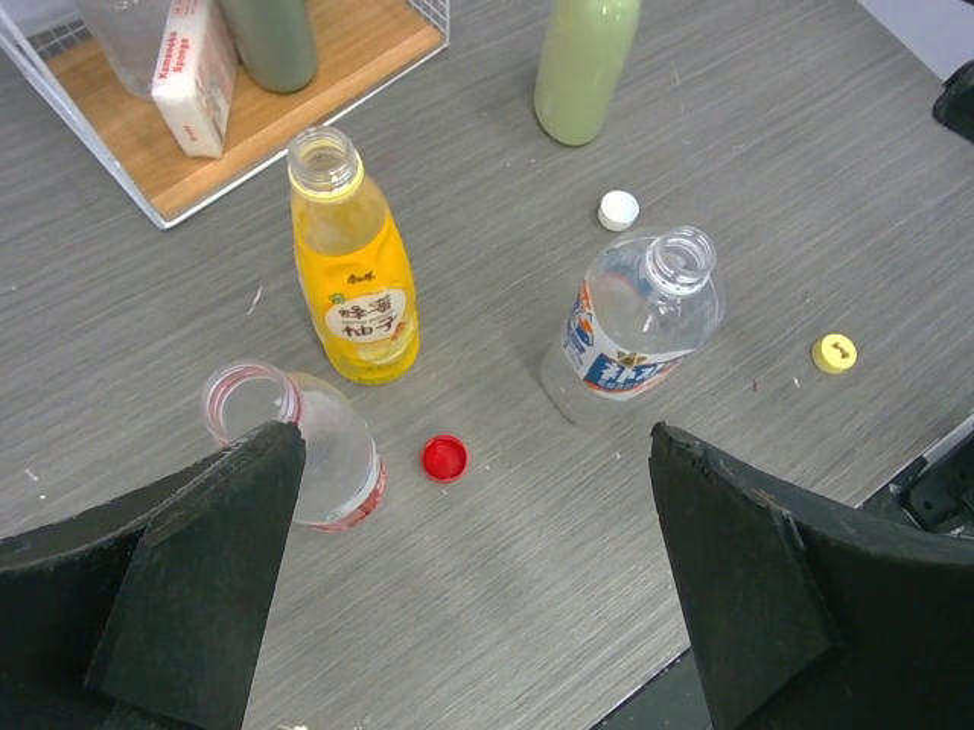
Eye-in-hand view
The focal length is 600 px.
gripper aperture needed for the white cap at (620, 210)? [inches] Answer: 1.2 in.
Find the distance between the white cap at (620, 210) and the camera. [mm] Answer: 483 mm.
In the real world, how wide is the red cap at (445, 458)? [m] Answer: 0.033 m.
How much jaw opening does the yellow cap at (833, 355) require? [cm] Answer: 3.4 cm.
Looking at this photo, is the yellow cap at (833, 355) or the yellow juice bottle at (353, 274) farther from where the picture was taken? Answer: The yellow cap.
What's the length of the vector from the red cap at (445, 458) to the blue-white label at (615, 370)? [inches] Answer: 5.9 in.
